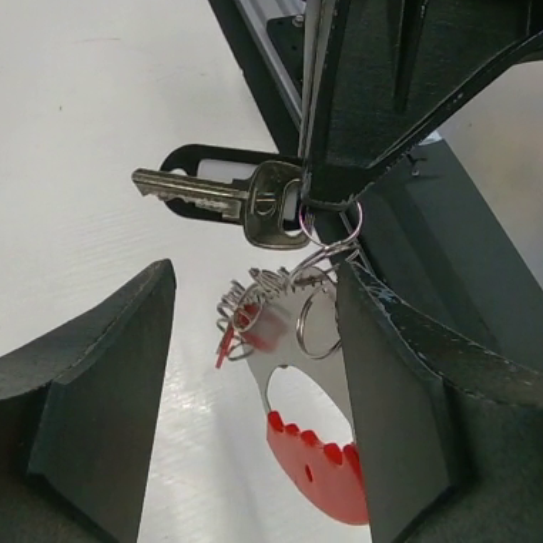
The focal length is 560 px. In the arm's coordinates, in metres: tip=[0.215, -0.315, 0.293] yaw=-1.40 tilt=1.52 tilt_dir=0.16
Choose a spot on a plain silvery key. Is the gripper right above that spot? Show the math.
Plain silvery key: at (251, 201)
Spot straight below the gripper: (204, 476)
Gap right in the picture ≈ -0.002 m
Gap up in the picture ≈ 0.019 m
Picture right, in the arm's axes = (cos(yaw), sin(yaw)) = (cos(-1.40), sin(-1.40)) = (0.170, -0.985)
Picture up, in the arm's axes = (-sin(yaw), cos(yaw)) = (0.985, 0.170)
Move = gap right × picture right + gap up × picture up = -0.002 × (0.170, -0.985) + 0.019 × (0.985, 0.170) = (0.018, 0.005) m
New position = tip + move = (0.215, -0.315) + (0.018, 0.005) = (0.233, -0.310) m
Distance to move = √(0.018² + 0.005²) = 0.019 m
Lined up (within 0.02 m)? 0.019 < 0.02, so yes
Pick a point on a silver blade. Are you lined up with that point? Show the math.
Silver blade: at (220, 197)
Spot straight below the gripper: (204, 476)
Gap right in the picture ≈ -0.010 m (measured parallel to the ground, though from here the point appears right of the landing spot)
Gap up in the picture ≈ 0.020 m
Picture right, in the arm's axes = (cos(yaw), sin(yaw)) = (cos(-1.40), sin(-1.40)) = (0.170, -0.985)
Picture up, in the arm's axes = (-sin(yaw), cos(yaw)) = (0.985, 0.170)
Move = gap right × picture right + gap up × picture up = -0.010 × (0.170, -0.985) + 0.020 × (0.985, 0.170) = (0.018, 0.013) m
New position = tip + move = (0.215, -0.315) + (0.018, 0.013) = (0.233, -0.302) m
Distance to move = √(0.018² + 0.013²) = 0.022 m
Lined up (within 0.02 m)? 0.022 ≥ 0.02, so no
